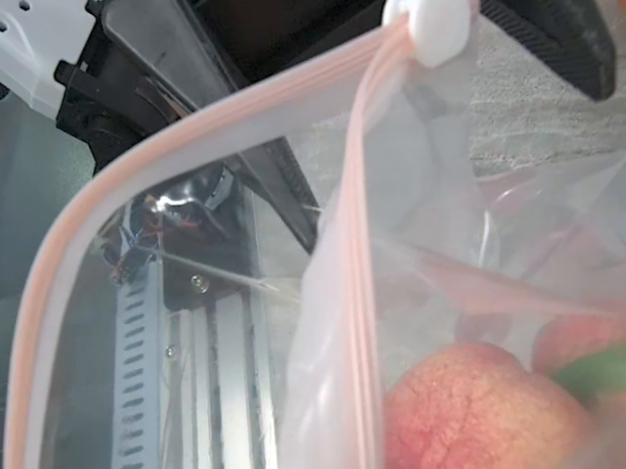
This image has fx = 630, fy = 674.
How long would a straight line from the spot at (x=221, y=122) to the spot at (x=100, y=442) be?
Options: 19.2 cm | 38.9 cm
38.9 cm
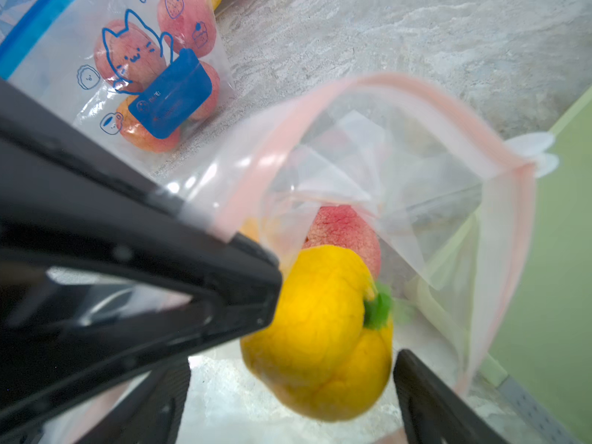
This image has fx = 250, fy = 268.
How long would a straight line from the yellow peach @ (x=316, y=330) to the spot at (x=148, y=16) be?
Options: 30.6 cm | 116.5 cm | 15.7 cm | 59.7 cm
30.6 cm
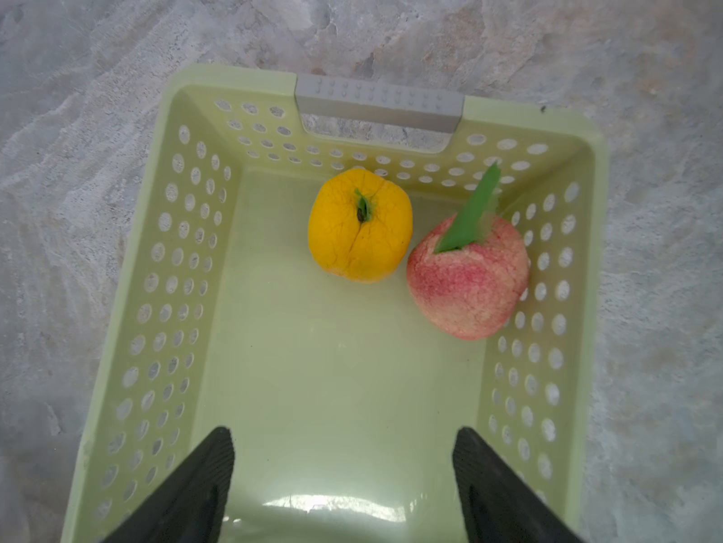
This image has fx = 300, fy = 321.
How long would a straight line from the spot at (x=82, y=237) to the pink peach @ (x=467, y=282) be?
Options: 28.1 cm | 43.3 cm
28.1 cm
